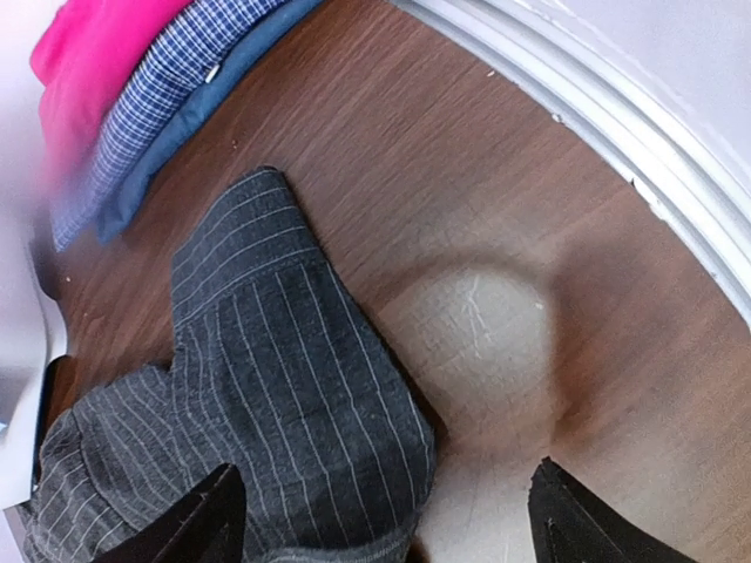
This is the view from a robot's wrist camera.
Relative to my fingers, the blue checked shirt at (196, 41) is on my left.
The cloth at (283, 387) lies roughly 7.8 centimeters from the fingertips.
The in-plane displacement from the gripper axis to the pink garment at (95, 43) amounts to 16.3 centimeters left and 14.5 centimeters up.
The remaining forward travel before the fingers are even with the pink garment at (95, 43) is 13.2 centimeters.
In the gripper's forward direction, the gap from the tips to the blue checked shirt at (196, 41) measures 13.9 centimeters.
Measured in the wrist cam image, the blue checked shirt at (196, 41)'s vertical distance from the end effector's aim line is 13.3 centimeters up.
